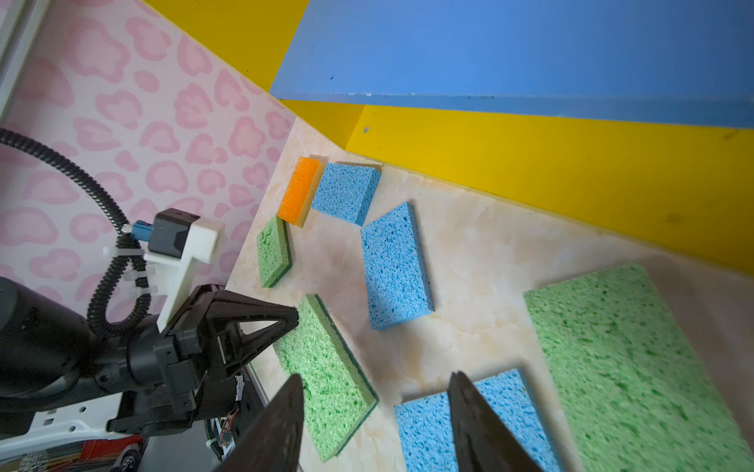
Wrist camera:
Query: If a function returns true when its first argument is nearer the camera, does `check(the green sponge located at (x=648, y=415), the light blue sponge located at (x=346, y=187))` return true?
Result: yes
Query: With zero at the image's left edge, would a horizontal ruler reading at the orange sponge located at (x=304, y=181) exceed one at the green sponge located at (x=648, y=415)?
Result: no
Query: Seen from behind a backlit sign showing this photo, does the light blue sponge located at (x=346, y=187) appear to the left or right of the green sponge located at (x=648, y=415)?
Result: right
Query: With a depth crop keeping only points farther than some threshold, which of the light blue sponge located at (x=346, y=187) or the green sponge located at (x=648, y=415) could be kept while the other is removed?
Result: the light blue sponge
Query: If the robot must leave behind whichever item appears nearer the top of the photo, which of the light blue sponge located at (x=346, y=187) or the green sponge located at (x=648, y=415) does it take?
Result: the green sponge
